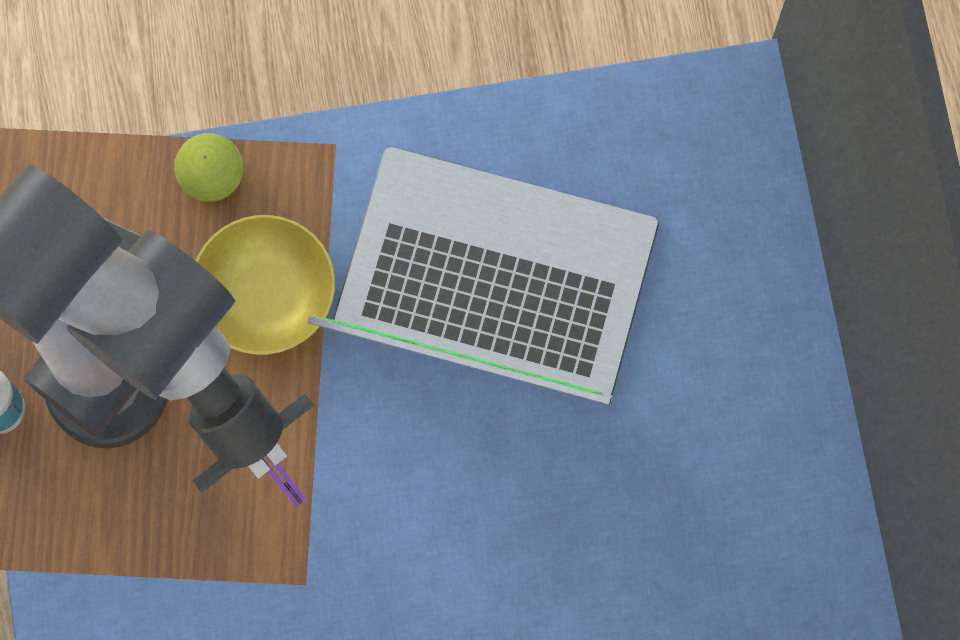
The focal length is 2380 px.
1. Depth reading at the laptop at [496, 274] (cm)? Reply in plain English.
Roughly 266 cm from the viewpoint.
2. Depth to the bowl at [269, 282], please. Measure in cm. Reply in plain English.
Maybe 267 cm.
3. Could you check if the surface at [952, 639] is closer to the camera than 500 cm? Return a boolean.
true
4. Please tell me the depth of the surface at [528, 341] as seen from the camera. Measure in cm. Reply in plain English.
It's about 264 cm away.
5. depth of the surface at [496, 349]
Measure in cm. Reply in plain English.
Roughly 264 cm from the viewpoint.
